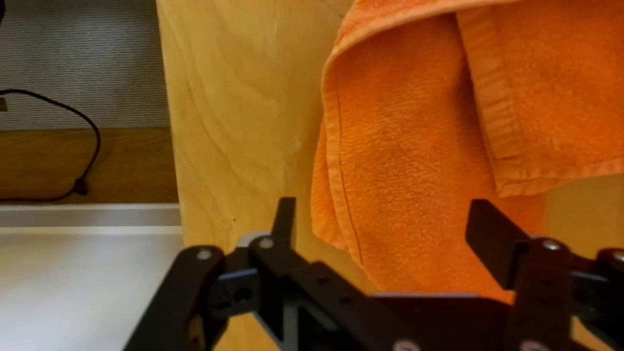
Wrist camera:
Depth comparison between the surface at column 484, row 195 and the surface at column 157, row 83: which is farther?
surface at column 157, row 83
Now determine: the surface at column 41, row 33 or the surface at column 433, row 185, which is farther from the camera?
surface at column 41, row 33
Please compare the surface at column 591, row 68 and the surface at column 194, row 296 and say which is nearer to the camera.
surface at column 194, row 296
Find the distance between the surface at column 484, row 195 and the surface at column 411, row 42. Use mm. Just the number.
91
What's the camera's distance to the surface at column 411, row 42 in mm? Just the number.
163
